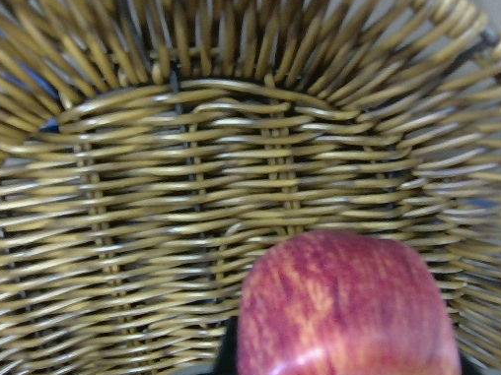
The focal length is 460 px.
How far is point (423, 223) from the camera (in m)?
0.166
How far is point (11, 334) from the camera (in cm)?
16.1
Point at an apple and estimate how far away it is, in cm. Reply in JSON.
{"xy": [347, 344], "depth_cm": 10.4}
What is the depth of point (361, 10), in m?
0.109
